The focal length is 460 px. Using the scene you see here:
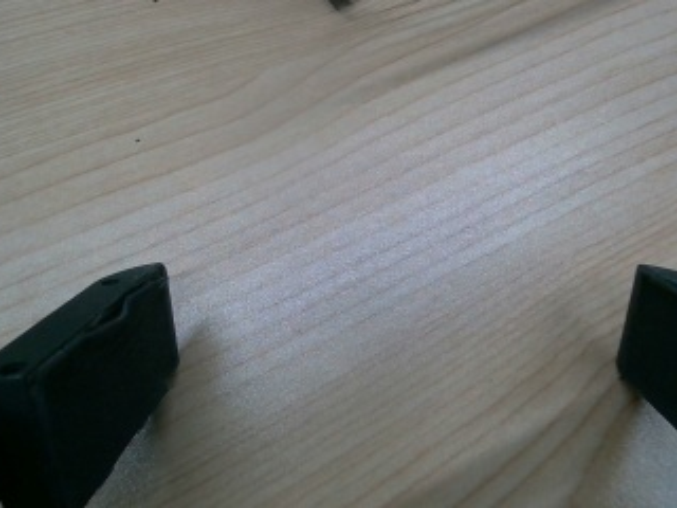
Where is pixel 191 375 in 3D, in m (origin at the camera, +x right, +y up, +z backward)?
(-0.031, -0.025, -0.096)

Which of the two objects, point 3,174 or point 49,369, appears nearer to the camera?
point 49,369

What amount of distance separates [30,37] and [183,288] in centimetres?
10.4

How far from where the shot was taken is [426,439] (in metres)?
0.090

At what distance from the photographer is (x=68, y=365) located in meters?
0.061

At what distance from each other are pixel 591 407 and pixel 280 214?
0.080 metres

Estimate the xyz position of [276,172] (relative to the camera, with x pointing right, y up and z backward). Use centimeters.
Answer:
(-1.6, 2.1, -11.9)

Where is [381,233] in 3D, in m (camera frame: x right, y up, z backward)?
(0.010, 0.005, -0.110)

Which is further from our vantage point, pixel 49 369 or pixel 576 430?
pixel 576 430

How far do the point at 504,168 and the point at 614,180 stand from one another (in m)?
0.028

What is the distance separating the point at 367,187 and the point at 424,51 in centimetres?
5.2

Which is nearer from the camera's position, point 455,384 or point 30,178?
point 455,384

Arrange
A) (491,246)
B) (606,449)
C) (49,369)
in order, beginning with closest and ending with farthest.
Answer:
(49,369)
(606,449)
(491,246)

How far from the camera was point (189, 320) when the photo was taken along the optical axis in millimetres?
102

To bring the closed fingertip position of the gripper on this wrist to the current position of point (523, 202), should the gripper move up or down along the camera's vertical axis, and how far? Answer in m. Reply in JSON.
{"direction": "up", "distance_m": 0.020}

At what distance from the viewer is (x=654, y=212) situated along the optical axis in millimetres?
111

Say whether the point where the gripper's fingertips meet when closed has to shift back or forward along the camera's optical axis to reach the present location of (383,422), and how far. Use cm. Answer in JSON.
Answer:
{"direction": "back", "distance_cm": 2.2}

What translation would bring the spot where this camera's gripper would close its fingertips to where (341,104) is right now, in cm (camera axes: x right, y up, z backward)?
(-1.1, 4.9, -1.5)

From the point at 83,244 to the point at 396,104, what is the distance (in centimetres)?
8.9

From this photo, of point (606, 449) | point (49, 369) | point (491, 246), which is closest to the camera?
point (49, 369)

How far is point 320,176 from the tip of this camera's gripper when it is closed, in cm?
3.2

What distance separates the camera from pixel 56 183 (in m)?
0.119

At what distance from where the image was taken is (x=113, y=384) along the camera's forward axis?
0.229 feet

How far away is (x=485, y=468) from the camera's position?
0.286ft

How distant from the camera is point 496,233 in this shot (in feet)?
0.359

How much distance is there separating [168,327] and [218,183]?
45 millimetres

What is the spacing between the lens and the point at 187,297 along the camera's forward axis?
104mm
